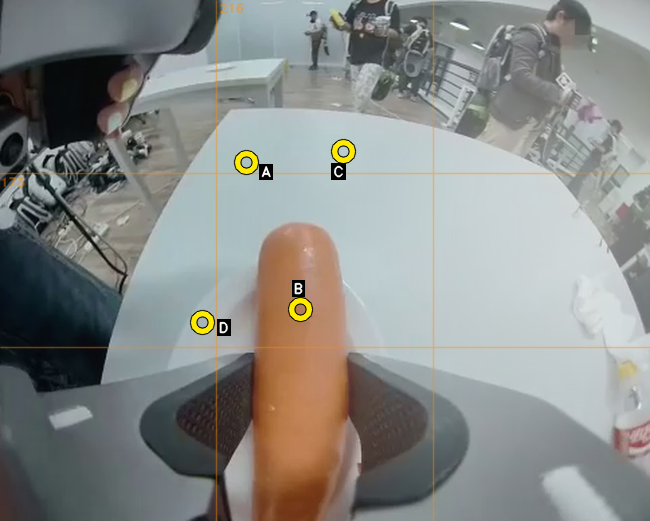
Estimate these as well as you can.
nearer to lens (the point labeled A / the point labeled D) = The point labeled D.
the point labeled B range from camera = 3.9 inches.
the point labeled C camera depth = 10.4 inches.
